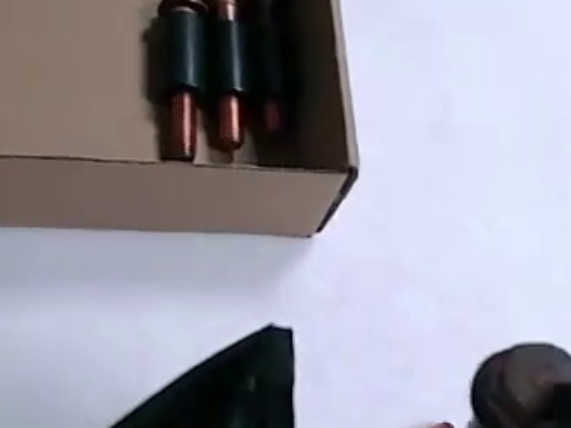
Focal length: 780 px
What's the depth to the point at (14,189)?
1) 11.3 centimeters
2) 26.0 centimeters
3) 17.1 centimeters
2) 26.0 centimeters
What's the depth to the cardboard box at (108,189)?
1) 26.4 centimeters
2) 46.3 centimeters
1) 26.4 centimeters
What's the depth to the point at (419,212)?
1) 23.5 centimeters
2) 46.1 centimeters
3) 64.6 centimeters
4) 32.9 centimeters
4) 32.9 centimeters
